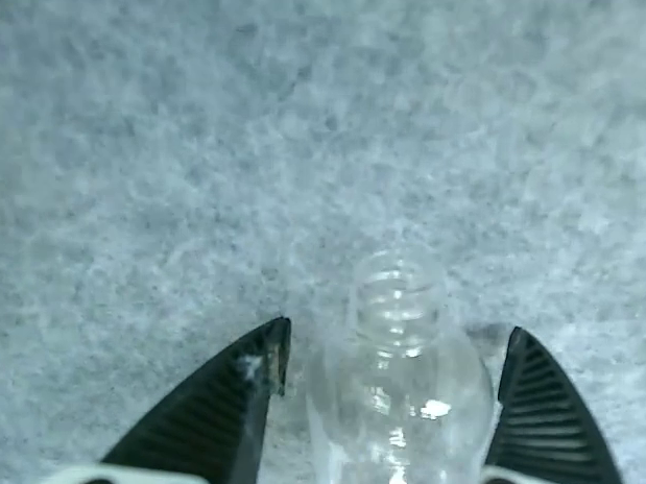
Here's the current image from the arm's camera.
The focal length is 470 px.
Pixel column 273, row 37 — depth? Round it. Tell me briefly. Approximately 9 cm.
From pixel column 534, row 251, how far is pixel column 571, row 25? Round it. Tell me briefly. The distance is about 5 cm.
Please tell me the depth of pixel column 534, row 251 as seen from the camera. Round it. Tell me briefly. Roughly 11 cm.
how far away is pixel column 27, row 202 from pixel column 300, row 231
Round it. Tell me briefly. The distance is about 7 cm.
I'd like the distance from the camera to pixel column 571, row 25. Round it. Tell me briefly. Depth: 9 cm.
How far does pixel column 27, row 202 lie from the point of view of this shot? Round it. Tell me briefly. It's 12 cm away.
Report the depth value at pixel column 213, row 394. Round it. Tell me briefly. I'd say 9 cm.
